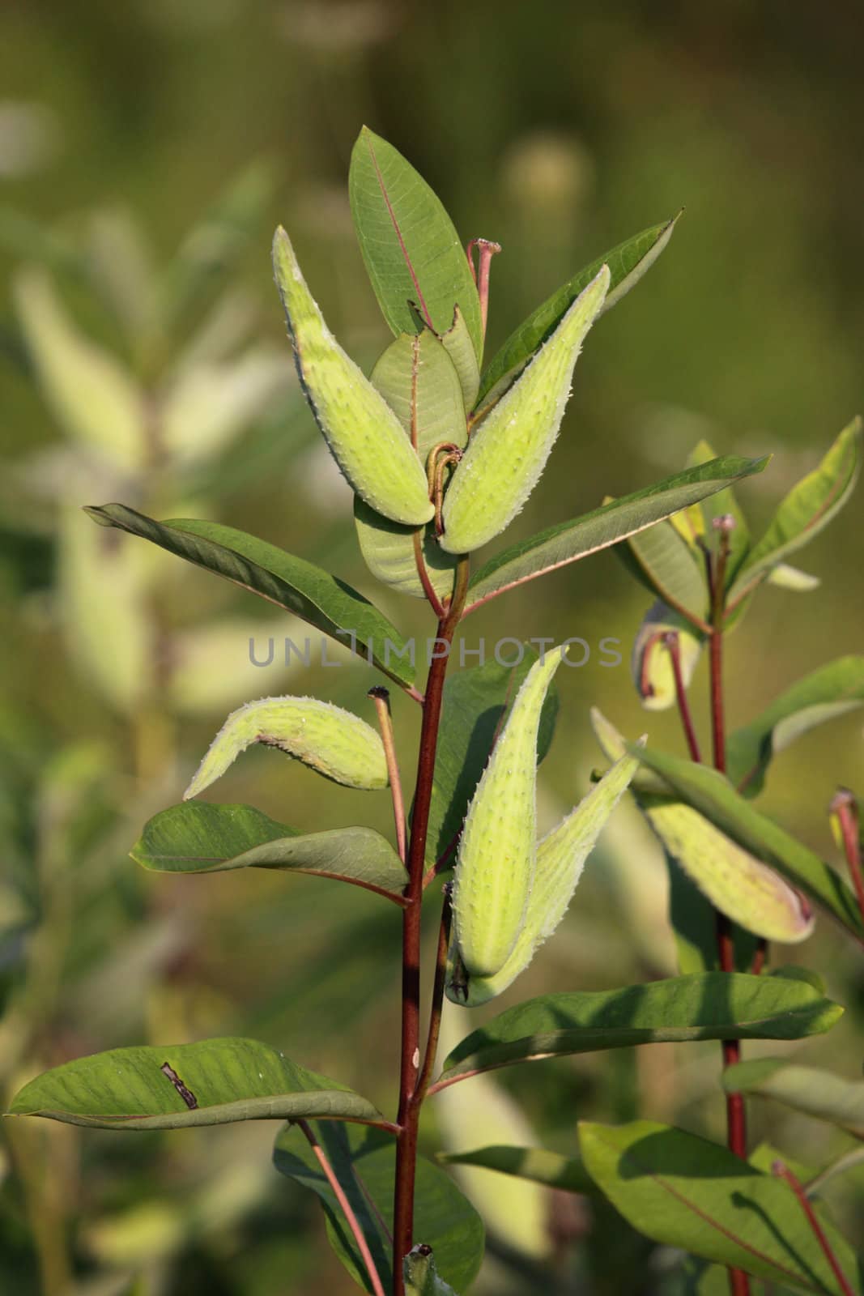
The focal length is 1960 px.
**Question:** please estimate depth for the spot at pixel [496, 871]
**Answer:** 55.4cm.

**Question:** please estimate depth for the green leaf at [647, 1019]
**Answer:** 57.3cm.

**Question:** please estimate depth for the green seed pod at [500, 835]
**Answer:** 55.5cm.

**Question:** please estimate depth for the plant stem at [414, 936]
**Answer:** 58.7cm.

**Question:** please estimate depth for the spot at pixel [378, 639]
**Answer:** 57.7cm.

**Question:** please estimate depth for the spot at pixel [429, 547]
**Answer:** 59.0cm.

